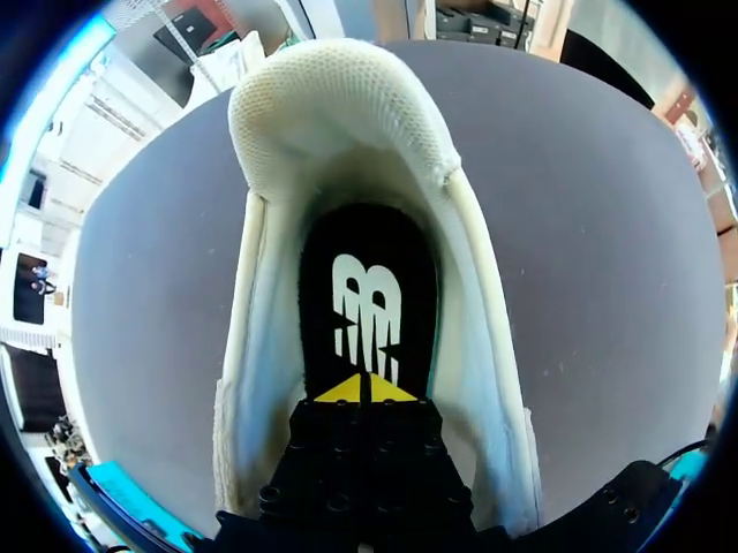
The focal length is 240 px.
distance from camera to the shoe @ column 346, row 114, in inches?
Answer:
2.1 in.
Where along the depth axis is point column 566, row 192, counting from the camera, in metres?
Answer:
0.131 m.
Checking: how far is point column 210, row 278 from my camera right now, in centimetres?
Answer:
16.9 cm.
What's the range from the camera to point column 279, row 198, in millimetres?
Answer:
73 mm.
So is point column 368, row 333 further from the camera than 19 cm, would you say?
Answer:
No.
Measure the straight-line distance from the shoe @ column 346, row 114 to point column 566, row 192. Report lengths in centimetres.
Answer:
17.9 cm.
